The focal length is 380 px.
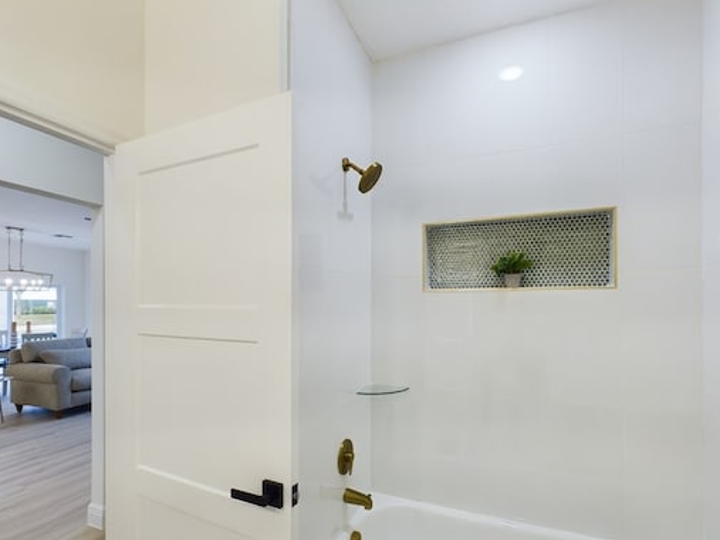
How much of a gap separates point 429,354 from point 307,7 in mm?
1478

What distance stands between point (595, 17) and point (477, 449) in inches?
74.6

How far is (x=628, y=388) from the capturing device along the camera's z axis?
1470 mm

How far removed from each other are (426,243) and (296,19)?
1.03m

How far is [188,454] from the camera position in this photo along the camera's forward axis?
122 cm

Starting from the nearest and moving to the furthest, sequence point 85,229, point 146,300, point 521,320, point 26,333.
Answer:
point 146,300, point 521,320, point 85,229, point 26,333

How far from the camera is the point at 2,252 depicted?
720cm

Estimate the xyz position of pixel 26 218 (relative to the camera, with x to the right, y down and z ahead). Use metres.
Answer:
(-4.64, -0.70, 5.46)

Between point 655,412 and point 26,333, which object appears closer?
point 655,412

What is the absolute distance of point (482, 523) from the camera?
163 centimetres

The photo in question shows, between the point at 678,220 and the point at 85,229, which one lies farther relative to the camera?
the point at 85,229

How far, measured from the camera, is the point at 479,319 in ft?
5.63

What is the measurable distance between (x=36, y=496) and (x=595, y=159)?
408cm

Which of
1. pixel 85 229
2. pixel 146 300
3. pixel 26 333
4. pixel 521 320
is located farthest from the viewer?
pixel 26 333

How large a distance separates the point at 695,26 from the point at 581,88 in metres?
0.41

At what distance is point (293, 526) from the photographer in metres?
1.05

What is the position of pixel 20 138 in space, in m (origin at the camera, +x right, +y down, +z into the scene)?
(-2.04, -0.78, 2.39)

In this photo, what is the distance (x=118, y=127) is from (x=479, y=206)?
1482 mm

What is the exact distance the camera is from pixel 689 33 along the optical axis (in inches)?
58.6

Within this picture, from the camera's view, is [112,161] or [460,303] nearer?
[112,161]

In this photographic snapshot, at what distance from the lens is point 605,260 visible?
61.5 inches

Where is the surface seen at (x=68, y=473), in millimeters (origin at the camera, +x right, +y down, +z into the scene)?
(-2393, 1686, 3103)

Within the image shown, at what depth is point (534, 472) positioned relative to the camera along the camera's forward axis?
5.22 ft
